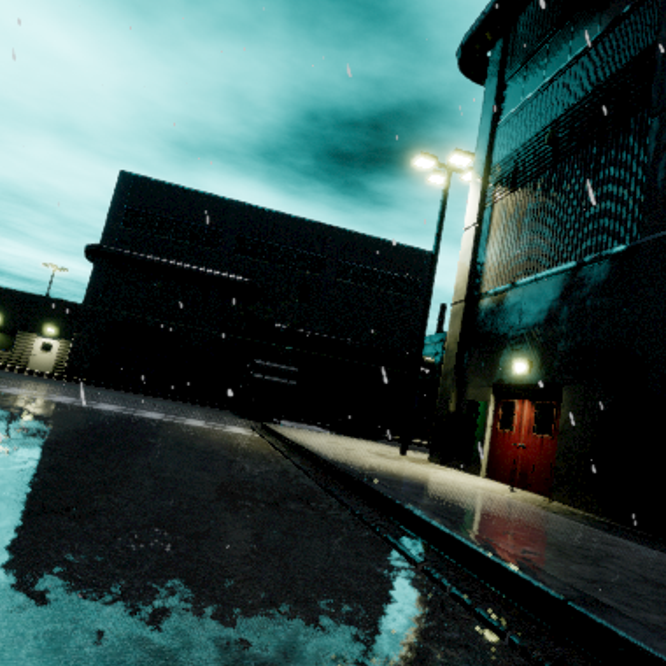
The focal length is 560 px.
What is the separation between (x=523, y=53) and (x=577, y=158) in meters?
6.13

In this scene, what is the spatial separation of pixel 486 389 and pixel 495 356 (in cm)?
92

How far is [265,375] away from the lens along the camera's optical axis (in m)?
29.7

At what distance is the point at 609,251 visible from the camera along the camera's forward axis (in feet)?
35.2

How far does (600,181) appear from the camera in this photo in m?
11.8

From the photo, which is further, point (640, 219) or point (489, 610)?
point (640, 219)

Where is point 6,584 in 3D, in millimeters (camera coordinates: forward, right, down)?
(3019, -1690, 1295)

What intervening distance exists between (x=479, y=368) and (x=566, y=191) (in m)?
5.23

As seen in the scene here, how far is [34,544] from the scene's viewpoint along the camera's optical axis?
373cm

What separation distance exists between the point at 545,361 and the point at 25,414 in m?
11.0

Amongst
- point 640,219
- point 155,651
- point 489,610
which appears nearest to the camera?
point 155,651

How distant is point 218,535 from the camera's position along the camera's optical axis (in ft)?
15.8

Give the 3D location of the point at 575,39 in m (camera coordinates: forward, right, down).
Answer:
(14.25, 6.41, -7.75)

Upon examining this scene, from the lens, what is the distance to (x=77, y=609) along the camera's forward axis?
9.46 ft

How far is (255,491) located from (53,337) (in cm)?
3595

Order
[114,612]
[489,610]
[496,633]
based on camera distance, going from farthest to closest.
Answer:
[489,610] > [496,633] > [114,612]

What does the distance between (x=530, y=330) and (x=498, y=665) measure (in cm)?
1112

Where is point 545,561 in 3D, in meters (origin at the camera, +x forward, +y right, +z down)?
(4.89, 1.84, 1.96)

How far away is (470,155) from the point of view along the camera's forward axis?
1791cm

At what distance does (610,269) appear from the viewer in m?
11.0

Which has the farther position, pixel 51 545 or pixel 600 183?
pixel 600 183

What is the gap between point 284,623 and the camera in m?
3.19

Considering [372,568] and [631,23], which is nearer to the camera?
[372,568]
